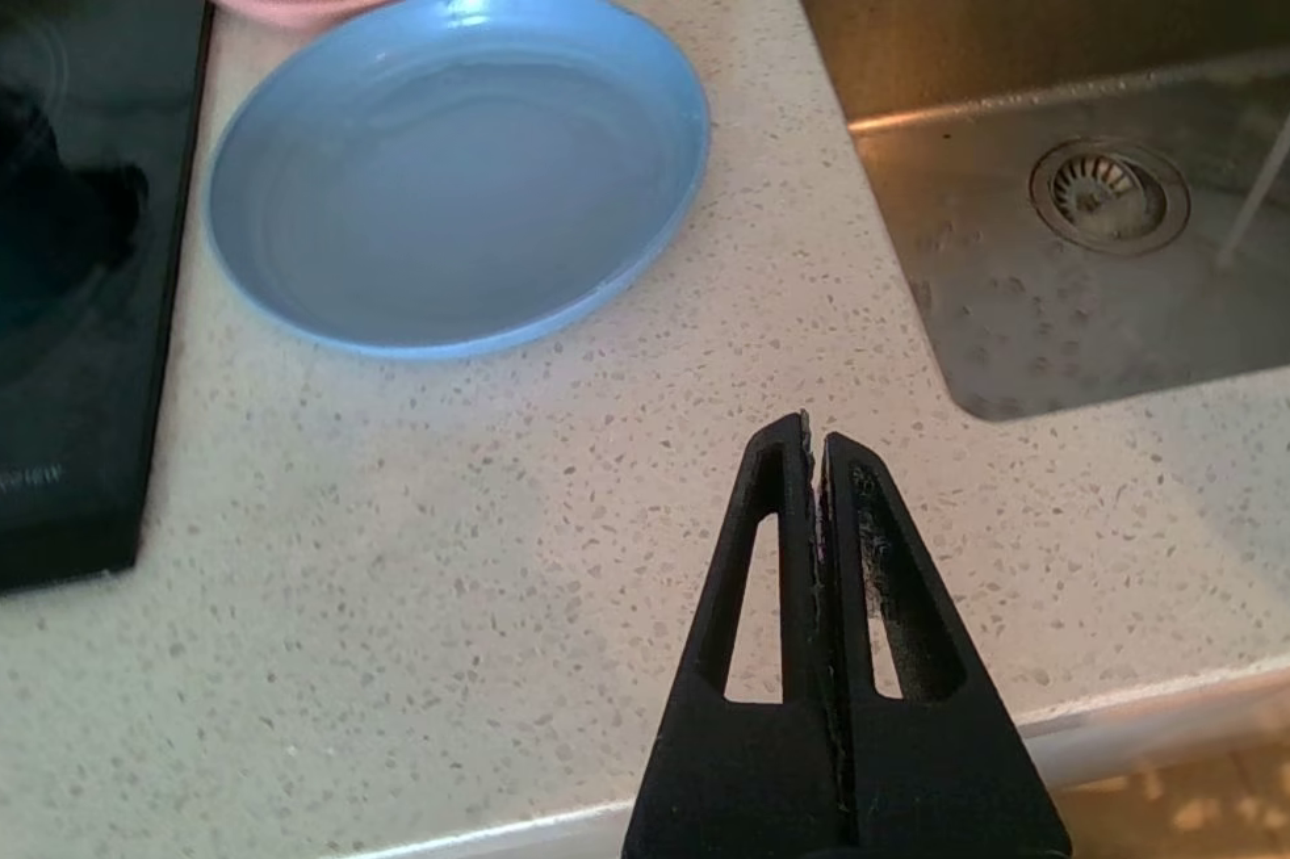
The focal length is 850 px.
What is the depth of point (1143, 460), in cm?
28.4
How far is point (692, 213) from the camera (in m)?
0.34
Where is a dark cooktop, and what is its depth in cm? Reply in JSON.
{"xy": [29, 277], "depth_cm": 34.9}
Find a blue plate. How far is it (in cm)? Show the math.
Position in the image: (461, 155)
Endpoints: (210, 178), (700, 178)
Apparent span = 700 - 210 = 490 px
Real span ≈ 20.3 cm
Distance = focal length × real span / apparent span = 850 × 20.3 / 490 = 35.2 cm
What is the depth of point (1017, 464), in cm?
28.6
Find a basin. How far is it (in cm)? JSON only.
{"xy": [1068, 120], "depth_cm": 64.0}
